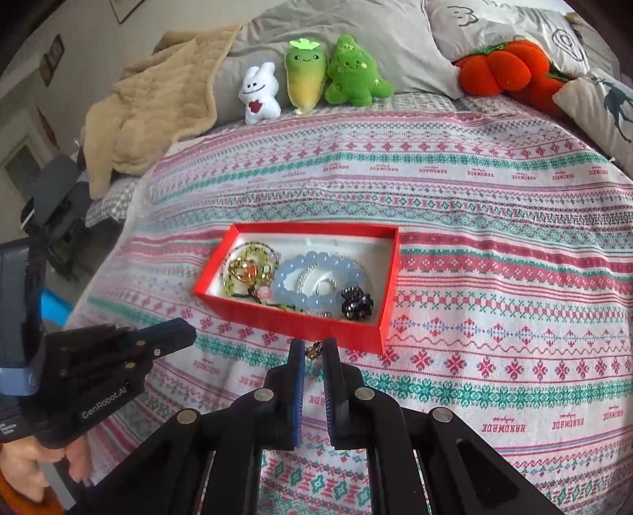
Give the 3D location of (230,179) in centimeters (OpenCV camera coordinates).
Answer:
(-16.0, -15.0, 44.2)

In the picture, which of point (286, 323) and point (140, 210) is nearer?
point (286, 323)

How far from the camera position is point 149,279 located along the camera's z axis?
1.014 feet

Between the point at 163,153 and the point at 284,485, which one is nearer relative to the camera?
the point at 284,485

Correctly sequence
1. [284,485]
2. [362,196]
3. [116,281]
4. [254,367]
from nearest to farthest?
[284,485] < [254,367] < [362,196] < [116,281]

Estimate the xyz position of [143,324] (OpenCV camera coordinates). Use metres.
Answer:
(-0.223, 0.080, 0.259)

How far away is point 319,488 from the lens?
0.125 meters

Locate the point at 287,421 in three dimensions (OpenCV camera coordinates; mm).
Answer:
(-9, 50, 64)

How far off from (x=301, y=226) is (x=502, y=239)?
214 millimetres

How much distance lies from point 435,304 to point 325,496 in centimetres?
18.3

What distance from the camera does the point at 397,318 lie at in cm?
20.6

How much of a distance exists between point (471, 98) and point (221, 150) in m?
0.671

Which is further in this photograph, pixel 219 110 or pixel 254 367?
pixel 219 110

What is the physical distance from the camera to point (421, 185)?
0.305m

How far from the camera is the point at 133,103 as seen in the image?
70.3 cm

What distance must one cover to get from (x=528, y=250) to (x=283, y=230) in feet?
0.871

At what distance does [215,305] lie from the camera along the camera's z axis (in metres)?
0.223

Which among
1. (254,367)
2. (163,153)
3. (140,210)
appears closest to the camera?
(254,367)

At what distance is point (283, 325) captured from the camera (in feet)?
0.657

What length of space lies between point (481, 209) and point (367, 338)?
21.7cm

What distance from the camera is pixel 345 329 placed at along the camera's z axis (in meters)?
0.165

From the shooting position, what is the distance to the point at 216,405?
0.624 feet

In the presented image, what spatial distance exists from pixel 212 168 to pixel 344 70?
379 millimetres
